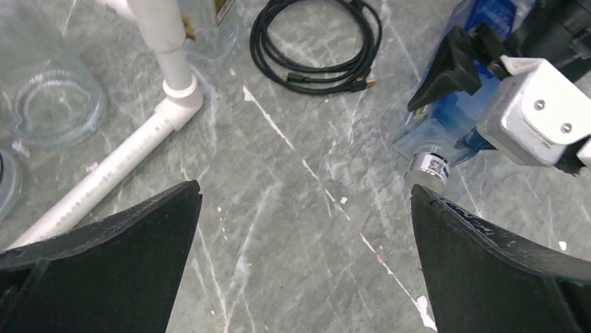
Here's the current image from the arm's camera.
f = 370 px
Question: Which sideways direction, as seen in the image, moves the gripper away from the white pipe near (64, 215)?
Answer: right

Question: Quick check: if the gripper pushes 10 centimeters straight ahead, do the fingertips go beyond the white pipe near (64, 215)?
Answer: yes

